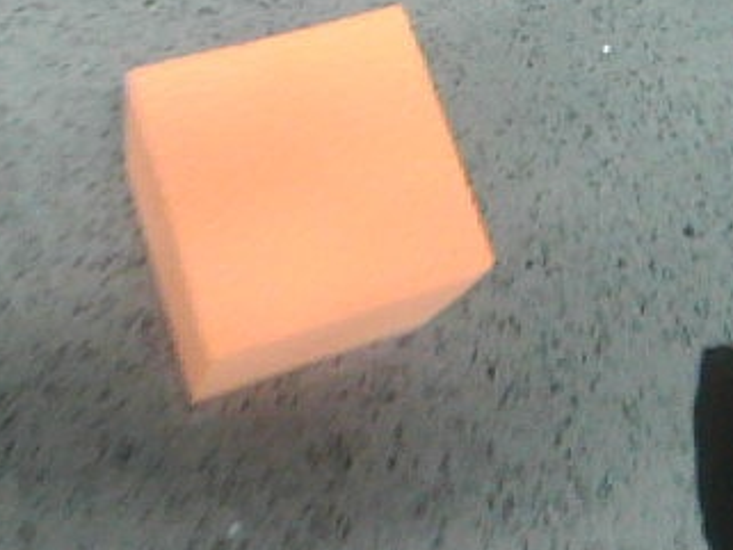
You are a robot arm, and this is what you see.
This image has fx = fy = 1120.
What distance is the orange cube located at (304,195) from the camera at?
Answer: 22 centimetres, roughly.
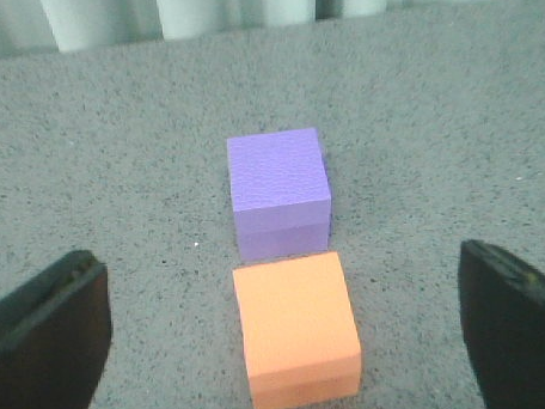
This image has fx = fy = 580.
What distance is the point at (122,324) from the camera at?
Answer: 38 centimetres, roughly.
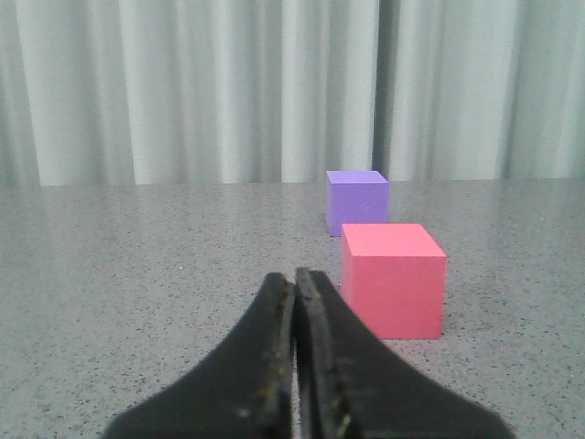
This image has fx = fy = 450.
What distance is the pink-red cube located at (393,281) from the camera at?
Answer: 29 centimetres, roughly.
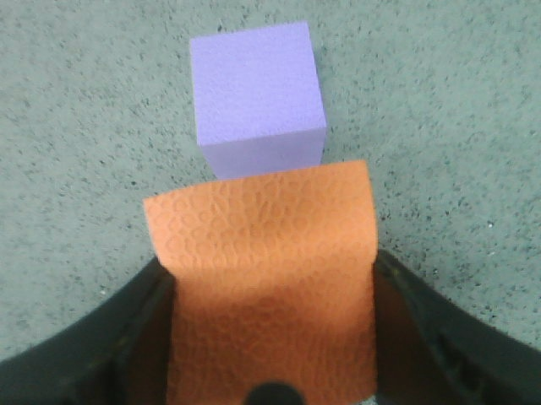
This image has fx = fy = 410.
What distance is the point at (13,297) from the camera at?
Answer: 24 centimetres, roughly.
